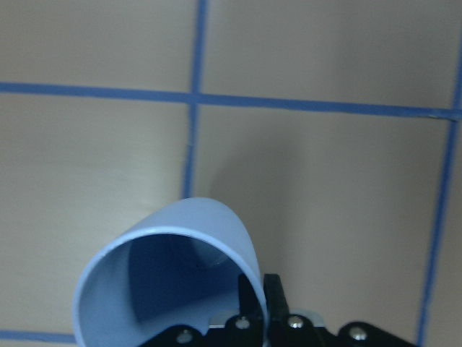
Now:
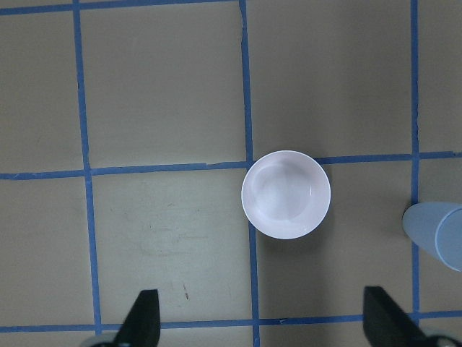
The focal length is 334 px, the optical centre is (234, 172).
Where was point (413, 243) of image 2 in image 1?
out of view
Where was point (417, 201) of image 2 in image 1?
out of view
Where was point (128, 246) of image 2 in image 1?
out of view
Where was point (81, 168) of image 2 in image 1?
out of view
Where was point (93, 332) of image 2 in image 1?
out of view
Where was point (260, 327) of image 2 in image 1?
out of view
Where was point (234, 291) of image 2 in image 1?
out of view
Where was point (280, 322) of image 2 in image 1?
out of view
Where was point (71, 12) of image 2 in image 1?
out of view
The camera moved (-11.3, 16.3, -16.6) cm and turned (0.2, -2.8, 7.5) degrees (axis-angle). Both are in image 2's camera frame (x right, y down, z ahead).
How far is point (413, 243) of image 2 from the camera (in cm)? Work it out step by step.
Match in image 1: out of view, so can't triangulate
Depth by eye ≈ 49.4 cm
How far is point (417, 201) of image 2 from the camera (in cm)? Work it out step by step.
Match in image 1: out of view, so can't triangulate
Depth by eye ≈ 49.0 cm
